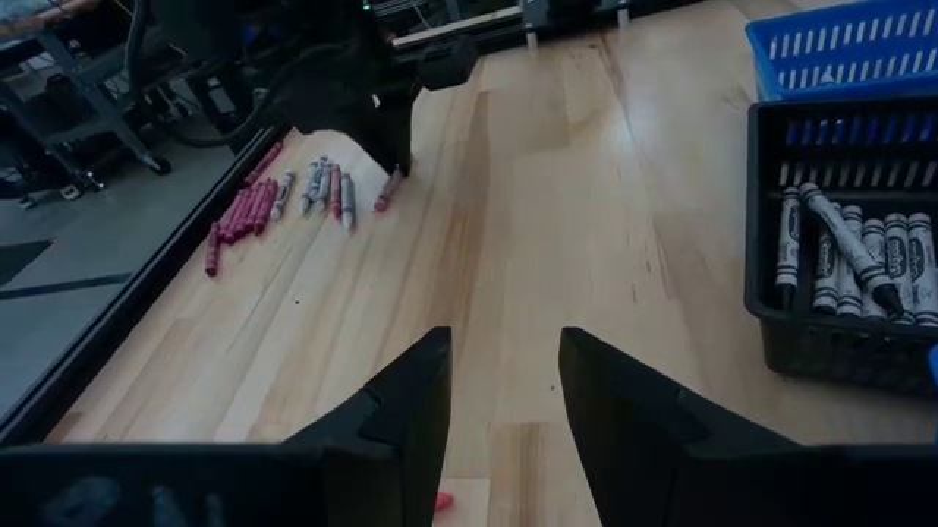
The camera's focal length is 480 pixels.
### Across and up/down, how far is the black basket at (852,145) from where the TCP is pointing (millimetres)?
Go 191 millimeters to the right and 31 millimeters up.

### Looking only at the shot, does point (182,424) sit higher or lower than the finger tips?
In the shot, point (182,424) appears lower than the finger tips.

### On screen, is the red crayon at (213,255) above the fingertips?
Yes.

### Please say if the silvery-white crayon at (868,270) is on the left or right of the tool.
Right, that's it.

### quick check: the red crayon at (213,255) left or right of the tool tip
Left, that's it.

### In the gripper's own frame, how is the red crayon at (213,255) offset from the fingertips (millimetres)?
Measured from the fingertips in the gripper's frame, the red crayon at (213,255) lies 231 millimeters to the left, 72 millimeters down and 284 millimeters forward.

